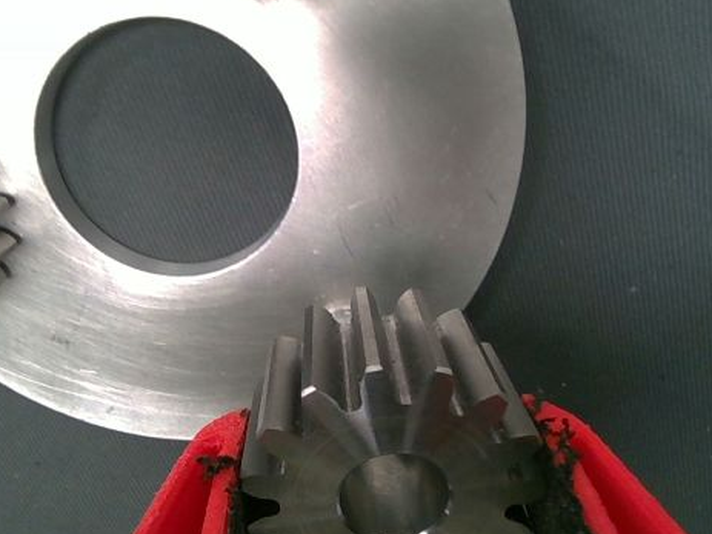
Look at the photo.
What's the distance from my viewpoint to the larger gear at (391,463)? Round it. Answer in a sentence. The depth is 8 cm.
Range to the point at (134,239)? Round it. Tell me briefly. Approximately 13 cm.
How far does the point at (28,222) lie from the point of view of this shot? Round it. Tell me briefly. Maybe 12 cm.
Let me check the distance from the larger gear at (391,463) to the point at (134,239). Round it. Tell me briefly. Looks like 8 cm.
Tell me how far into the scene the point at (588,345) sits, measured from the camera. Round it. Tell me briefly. Depth: 14 cm.
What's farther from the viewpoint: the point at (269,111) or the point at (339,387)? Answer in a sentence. The point at (269,111) is farther.
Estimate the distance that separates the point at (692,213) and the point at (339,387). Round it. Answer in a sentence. I'd say 10 cm.
